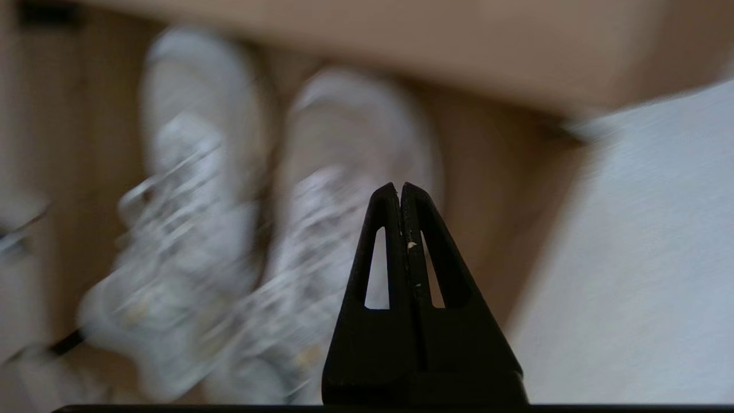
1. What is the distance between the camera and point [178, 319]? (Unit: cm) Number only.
27.5
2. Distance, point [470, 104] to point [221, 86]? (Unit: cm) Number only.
17.2
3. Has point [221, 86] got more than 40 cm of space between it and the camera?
Nope
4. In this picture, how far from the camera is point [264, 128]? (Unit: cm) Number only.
27.7
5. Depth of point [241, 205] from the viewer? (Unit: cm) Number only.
27.2
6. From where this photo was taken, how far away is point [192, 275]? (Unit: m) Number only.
0.273
